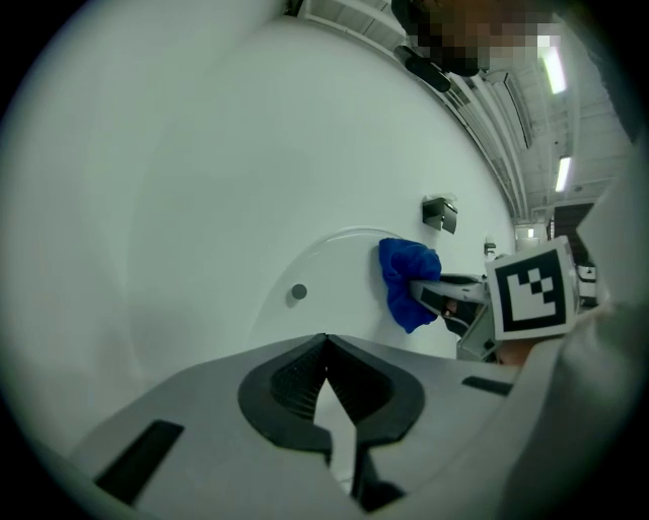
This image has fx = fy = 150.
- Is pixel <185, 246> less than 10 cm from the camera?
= No
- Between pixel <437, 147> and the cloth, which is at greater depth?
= pixel <437, 147>
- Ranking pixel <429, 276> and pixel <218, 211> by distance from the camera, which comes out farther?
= pixel <218, 211>
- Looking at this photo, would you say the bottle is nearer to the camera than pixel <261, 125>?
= Bottle not visible
